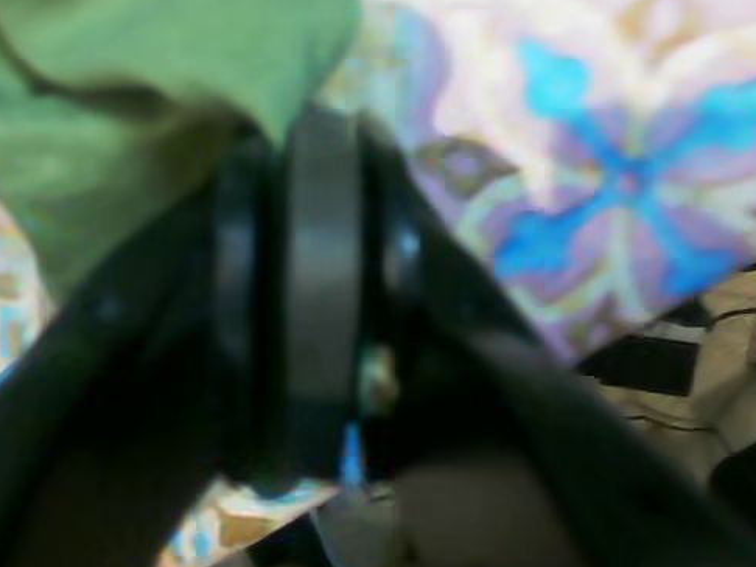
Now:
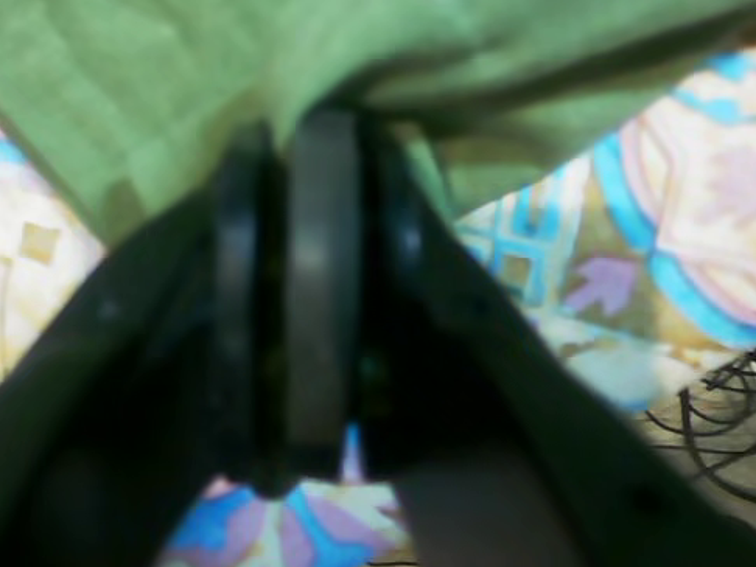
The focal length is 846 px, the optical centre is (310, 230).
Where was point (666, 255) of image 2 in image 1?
out of view
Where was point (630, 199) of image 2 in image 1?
out of view
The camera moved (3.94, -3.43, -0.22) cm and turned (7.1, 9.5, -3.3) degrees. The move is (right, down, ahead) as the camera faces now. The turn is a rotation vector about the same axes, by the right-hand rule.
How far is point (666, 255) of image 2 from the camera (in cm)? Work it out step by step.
Same point in image 1: out of view, so can't triangulate
Depth by eye ~ 14.6 cm
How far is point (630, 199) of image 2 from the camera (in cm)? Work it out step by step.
Same point in image 1: out of view, so can't triangulate
Depth by eye ~ 14.6 cm
